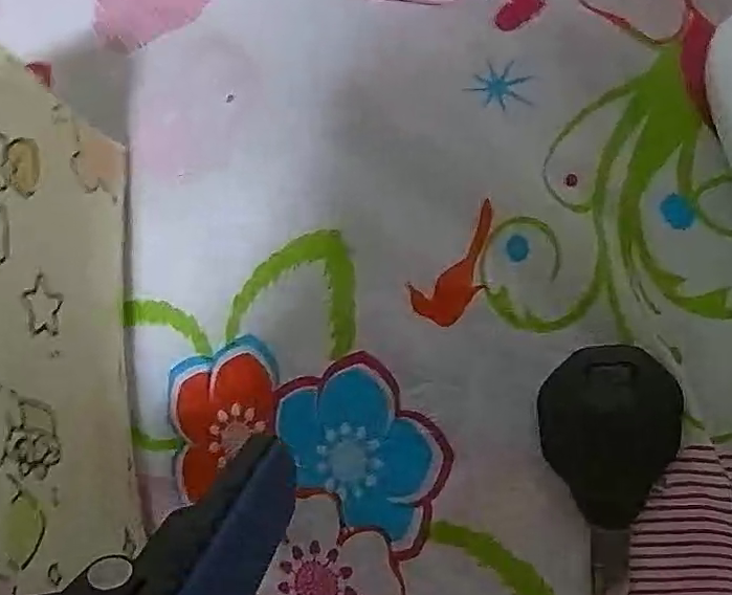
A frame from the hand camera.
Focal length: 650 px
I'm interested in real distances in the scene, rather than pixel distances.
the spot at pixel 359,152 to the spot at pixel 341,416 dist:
6 centimeters
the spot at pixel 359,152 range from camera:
16 centimeters
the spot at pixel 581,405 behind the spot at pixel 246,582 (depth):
4 centimeters
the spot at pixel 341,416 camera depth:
15 centimeters
